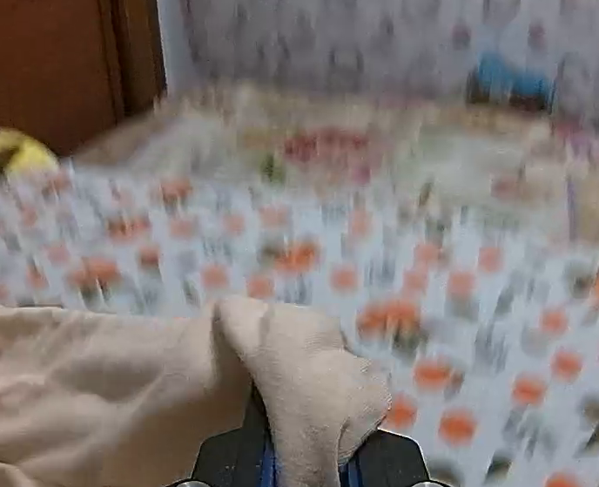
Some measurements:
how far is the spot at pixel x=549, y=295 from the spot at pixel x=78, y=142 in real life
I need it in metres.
around 1.27 metres
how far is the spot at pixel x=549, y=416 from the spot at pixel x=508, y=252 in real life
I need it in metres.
around 0.16 metres
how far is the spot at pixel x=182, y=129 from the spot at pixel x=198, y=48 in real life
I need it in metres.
around 1.18 metres
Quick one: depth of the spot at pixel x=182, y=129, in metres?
around 1.33 metres
